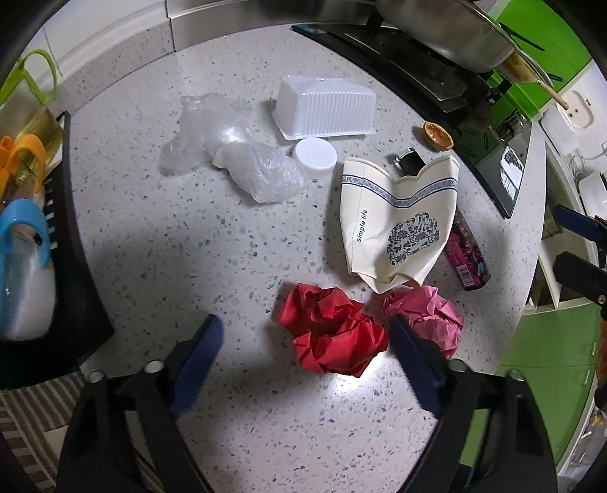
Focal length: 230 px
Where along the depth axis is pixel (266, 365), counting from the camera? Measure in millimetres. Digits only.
125
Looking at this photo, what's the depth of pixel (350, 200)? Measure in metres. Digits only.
0.145
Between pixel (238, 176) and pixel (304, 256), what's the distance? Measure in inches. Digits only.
2.6
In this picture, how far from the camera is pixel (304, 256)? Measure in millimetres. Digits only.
146
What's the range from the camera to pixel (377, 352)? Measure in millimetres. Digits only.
104
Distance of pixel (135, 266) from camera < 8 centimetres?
nope
